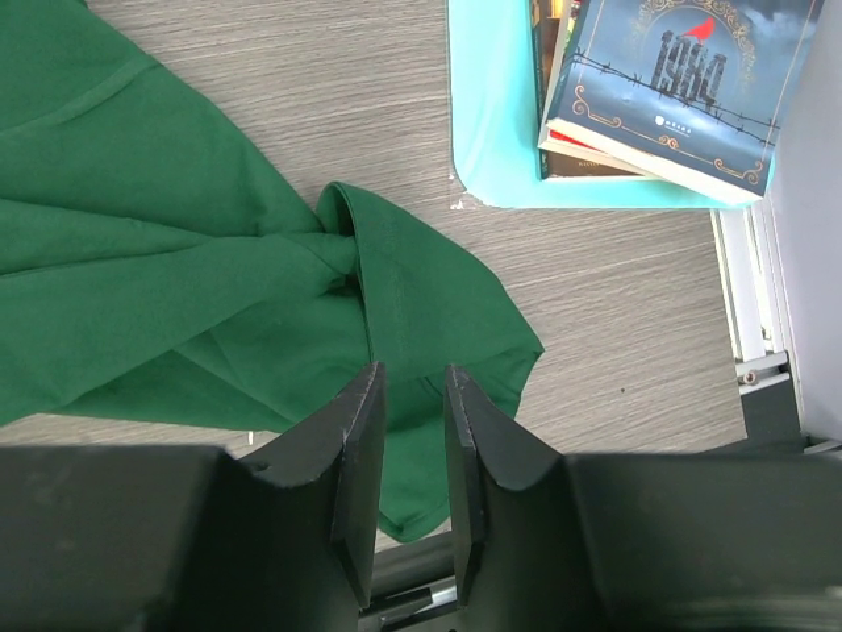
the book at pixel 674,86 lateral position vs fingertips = Right by 6.1 in
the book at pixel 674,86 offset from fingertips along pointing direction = 9.0 in
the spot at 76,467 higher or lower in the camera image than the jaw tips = Lower
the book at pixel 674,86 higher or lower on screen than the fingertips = Higher
